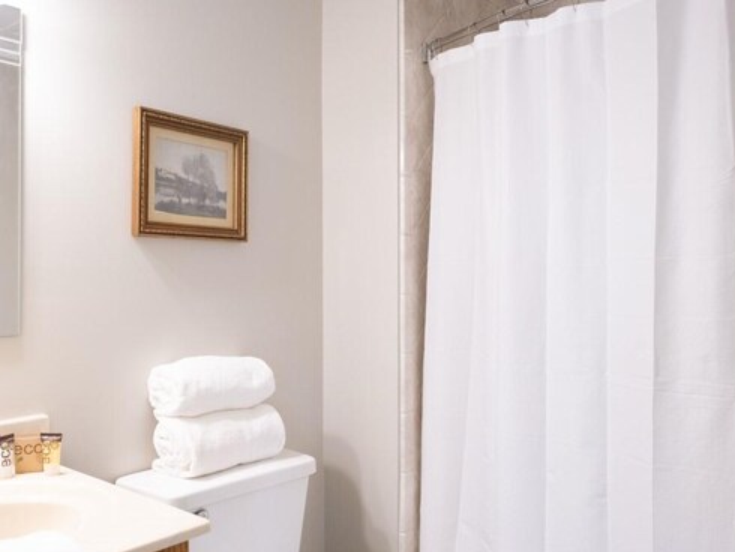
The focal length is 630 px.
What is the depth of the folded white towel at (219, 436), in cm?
148.1
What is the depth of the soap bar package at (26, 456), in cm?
131.5
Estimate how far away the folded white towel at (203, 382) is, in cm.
151.3
